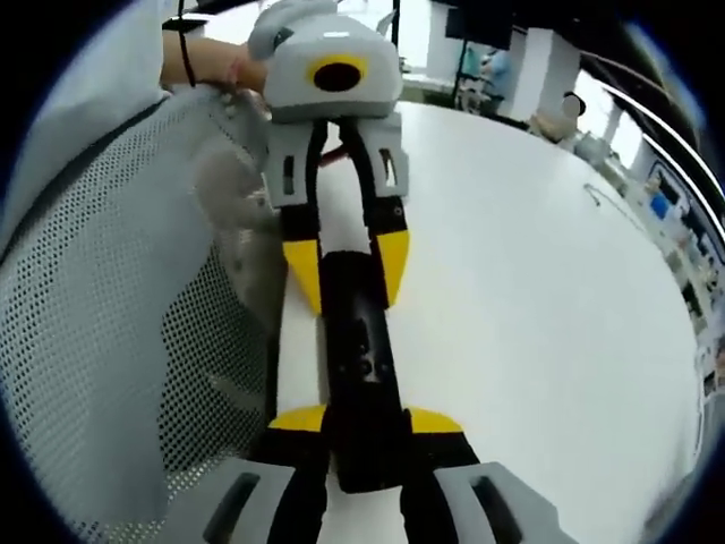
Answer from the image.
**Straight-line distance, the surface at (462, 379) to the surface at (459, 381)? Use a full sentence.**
The segment joining the surface at (462, 379) and the surface at (459, 381) has a length of 3 mm.

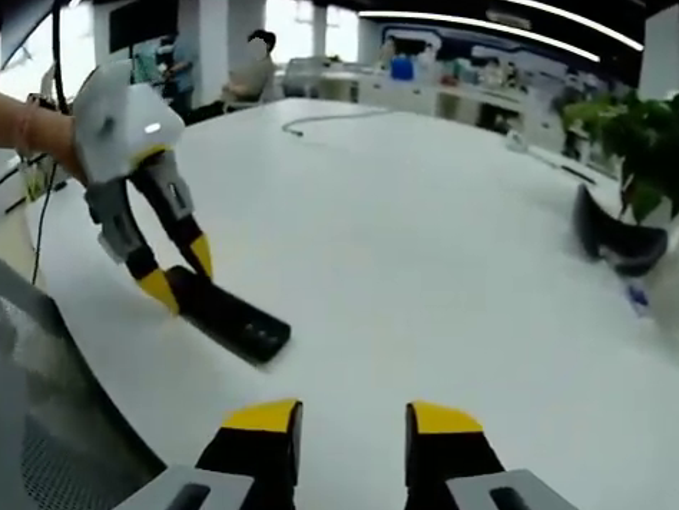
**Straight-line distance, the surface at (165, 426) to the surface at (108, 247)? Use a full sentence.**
The segment joining the surface at (165, 426) and the surface at (108, 247) has a length of 142 mm.

